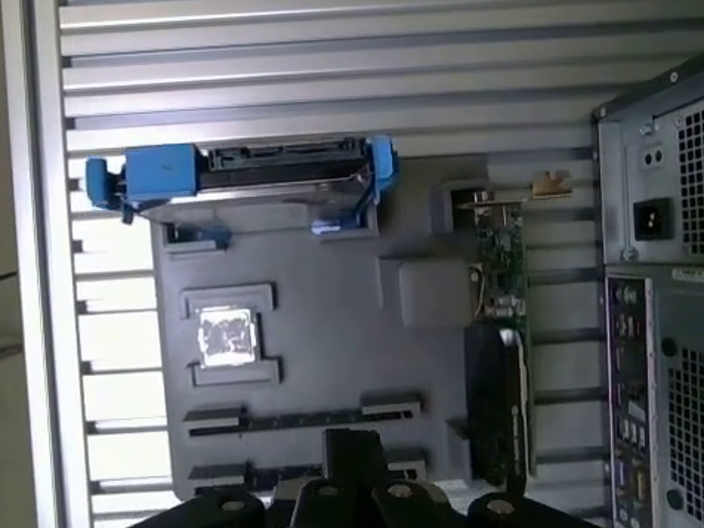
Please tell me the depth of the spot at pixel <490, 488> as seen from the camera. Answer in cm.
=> From the lens, the spot at pixel <490, 488> is about 38.1cm away.
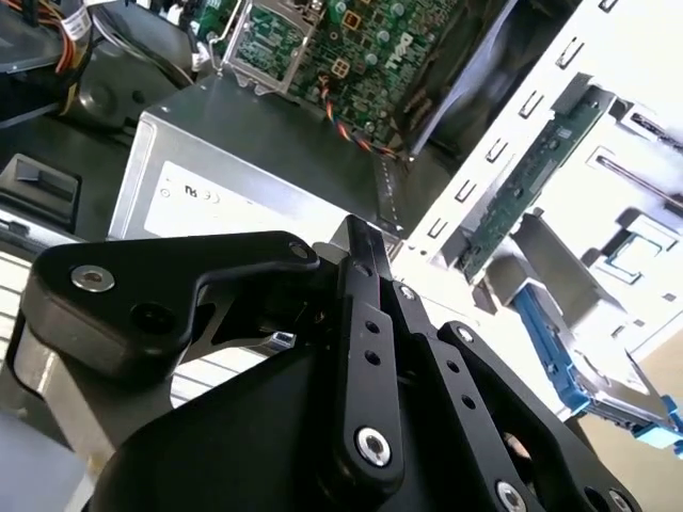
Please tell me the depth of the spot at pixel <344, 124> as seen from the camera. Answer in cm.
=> From the lens, the spot at pixel <344, 124> is about 33.6cm away.
